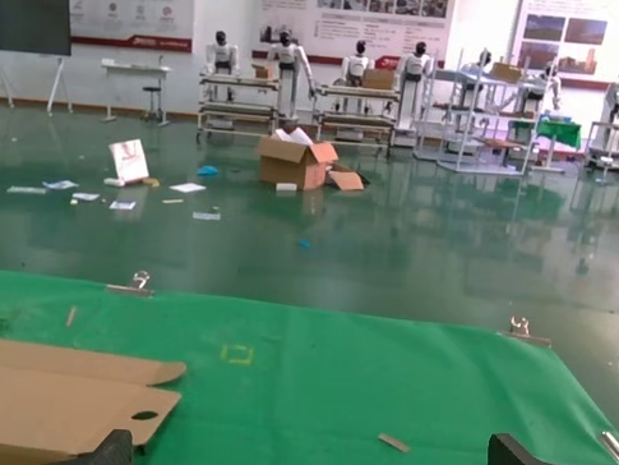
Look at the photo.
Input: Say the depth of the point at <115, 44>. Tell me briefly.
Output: The depth of the point at <115, 44> is 4.957 meters.
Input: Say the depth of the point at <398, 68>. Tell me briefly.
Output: The depth of the point at <398, 68> is 4.541 meters.
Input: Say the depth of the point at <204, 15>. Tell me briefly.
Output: The depth of the point at <204, 15> is 4.718 meters.
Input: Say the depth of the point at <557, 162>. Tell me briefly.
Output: The depth of the point at <557, 162> is 4.904 meters.
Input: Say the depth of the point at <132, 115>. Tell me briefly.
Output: The depth of the point at <132, 115> is 5.339 meters.
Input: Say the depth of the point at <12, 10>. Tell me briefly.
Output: The depth of the point at <12, 10> is 5.139 meters.
